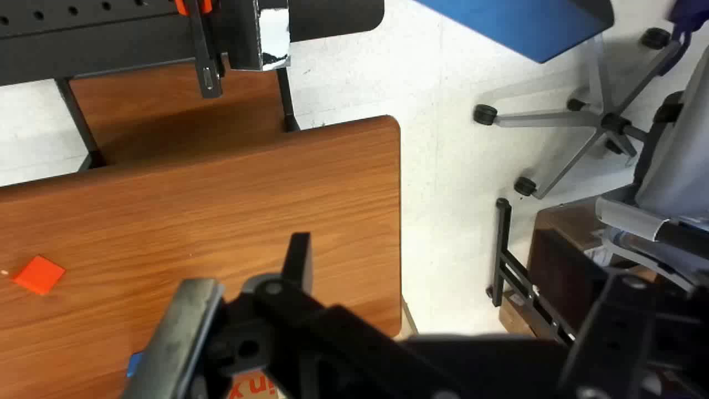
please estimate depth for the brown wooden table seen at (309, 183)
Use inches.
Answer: 16.6 inches.
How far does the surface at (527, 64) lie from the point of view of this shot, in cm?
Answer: Estimated at 122.2 centimetres.
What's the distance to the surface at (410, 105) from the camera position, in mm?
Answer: Its depth is about 1189 millimetres.
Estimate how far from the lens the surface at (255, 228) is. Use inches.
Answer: I'd say 17.1 inches.
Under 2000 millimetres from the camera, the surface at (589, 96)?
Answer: Yes
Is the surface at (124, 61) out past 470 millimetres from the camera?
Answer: No
